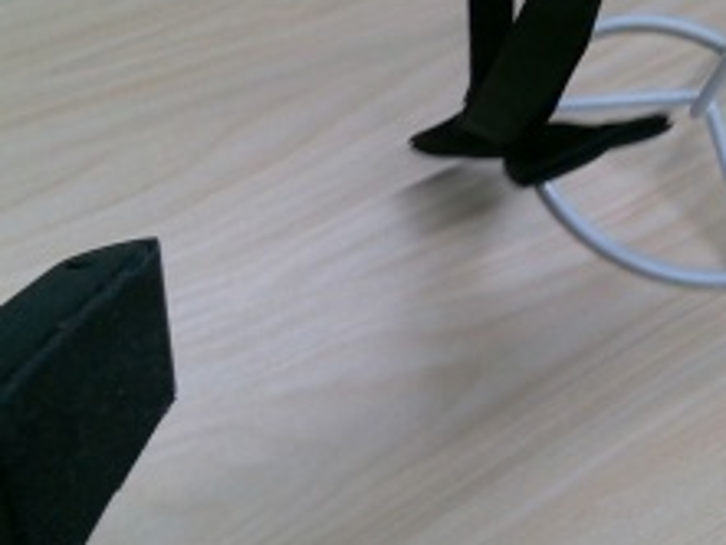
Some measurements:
> Tell me which of the point at column 658, row 389 and the point at column 198, row 57 is more distant from the lens.
The point at column 198, row 57.
> Tell me which of the point at column 717, row 457 and the point at column 139, row 165 is more distant from the lens.
The point at column 139, row 165.
> Calculate the distance from the point at column 139, row 165 to the point at column 704, row 195. [inches]
About 9.0 inches.
> If I'm looking through this camera, how far away is the point at column 704, row 195? [inches]
About 11.2 inches.
> What distance is the point at column 372, row 18 from the camera at? [inches]
About 12.7 inches.
> Quick one: depth of the point at column 70, row 113? [inches]
About 11.6 inches.
